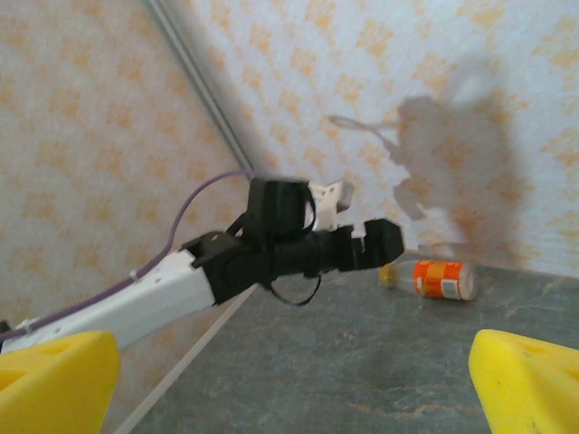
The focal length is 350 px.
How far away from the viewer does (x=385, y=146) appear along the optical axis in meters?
0.598

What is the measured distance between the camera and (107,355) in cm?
8.9

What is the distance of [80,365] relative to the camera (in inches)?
3.09

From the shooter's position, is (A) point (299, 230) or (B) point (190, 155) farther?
(B) point (190, 155)

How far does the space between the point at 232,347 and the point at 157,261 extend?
38.3 centimetres

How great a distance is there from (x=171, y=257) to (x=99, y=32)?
0.508m

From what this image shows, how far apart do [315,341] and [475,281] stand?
295 mm

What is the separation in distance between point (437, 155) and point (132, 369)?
0.738 m

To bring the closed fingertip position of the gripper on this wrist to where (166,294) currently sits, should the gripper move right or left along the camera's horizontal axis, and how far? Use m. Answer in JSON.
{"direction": "left", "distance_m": 0.129}

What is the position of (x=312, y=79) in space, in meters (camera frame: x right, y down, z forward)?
(0.033, -0.231, 0.604)

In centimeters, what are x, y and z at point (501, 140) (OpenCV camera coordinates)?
(27.8, -9.8, 46.8)

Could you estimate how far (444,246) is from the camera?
2.160 feet

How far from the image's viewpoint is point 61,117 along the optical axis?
622mm

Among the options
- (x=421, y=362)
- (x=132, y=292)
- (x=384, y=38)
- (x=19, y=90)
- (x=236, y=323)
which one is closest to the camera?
(x=132, y=292)

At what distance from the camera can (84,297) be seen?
67.7 centimetres

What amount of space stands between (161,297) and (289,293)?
0.439 m

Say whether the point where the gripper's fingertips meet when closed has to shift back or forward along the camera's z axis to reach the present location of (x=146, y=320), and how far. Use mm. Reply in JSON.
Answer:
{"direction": "forward", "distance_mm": 261}

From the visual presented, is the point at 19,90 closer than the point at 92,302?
No

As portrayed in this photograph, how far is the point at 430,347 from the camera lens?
1.754ft

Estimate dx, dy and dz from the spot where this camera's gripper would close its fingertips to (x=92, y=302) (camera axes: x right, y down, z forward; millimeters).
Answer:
(-201, 54, 259)

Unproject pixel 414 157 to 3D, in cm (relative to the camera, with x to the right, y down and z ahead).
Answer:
(19.8, -9.2, 57.5)

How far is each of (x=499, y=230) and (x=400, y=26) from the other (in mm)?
345

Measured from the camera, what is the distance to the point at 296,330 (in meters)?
0.678

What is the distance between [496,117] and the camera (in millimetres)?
454

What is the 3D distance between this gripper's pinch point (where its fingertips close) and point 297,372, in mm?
559

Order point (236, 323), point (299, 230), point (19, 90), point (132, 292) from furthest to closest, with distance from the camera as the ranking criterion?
point (236, 323), point (19, 90), point (299, 230), point (132, 292)
